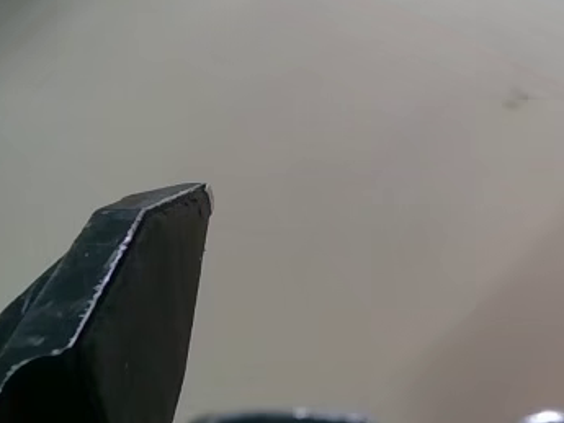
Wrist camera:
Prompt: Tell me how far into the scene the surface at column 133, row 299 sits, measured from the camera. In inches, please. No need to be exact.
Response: 3

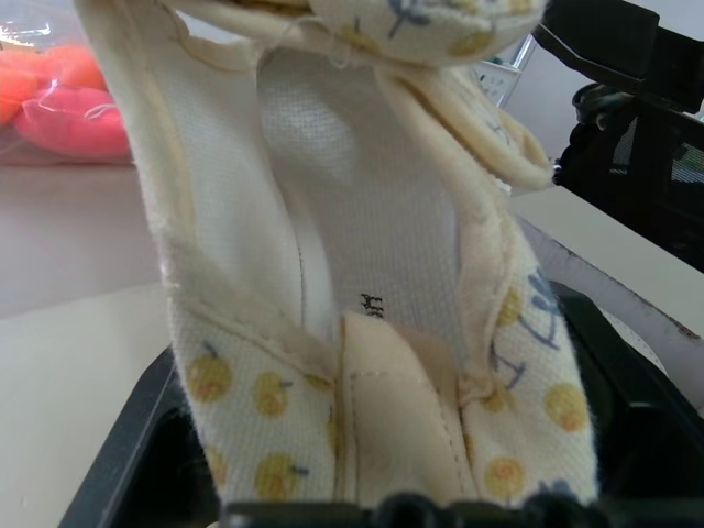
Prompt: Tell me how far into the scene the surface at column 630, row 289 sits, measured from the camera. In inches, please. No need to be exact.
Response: 12

